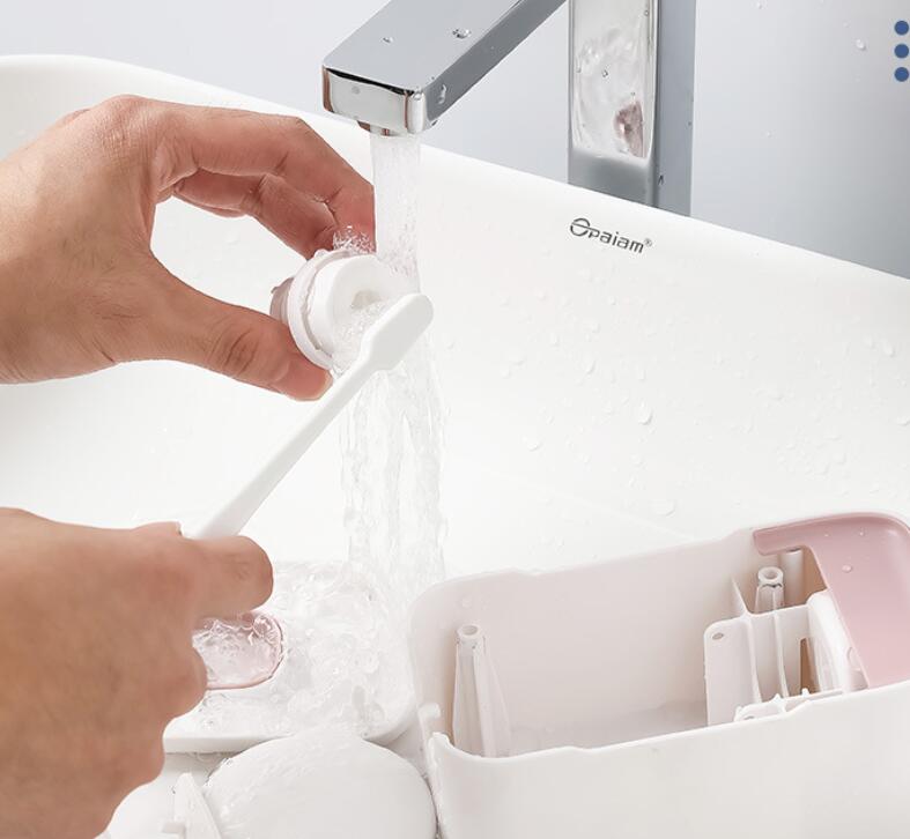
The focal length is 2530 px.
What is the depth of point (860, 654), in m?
0.938
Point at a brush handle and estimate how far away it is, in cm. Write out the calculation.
Pixel: (281, 459)
Edges: (207, 537), (371, 364)
Span in the image = sqrt((371 - 207)^2 + (537 - 364)^2) = 238 px
Actual span: about 8.6 cm
Depth = focal length * actual span / span in the image = 2530 * 8.6 / 238 = 91.4 cm
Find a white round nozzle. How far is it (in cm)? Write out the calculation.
Pixel: (332, 299)
Edges: (290, 329), (384, 264)
Span in the image = sqrt((384 - 290)^2 + (329 - 264)^2) = 114 px
Actual span: about 4.4 cm
Depth = focal length * actual span / span in the image = 2530 * 4.4 / 114 = 97.6 cm
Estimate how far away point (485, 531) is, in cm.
117.0
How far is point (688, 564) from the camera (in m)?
0.992
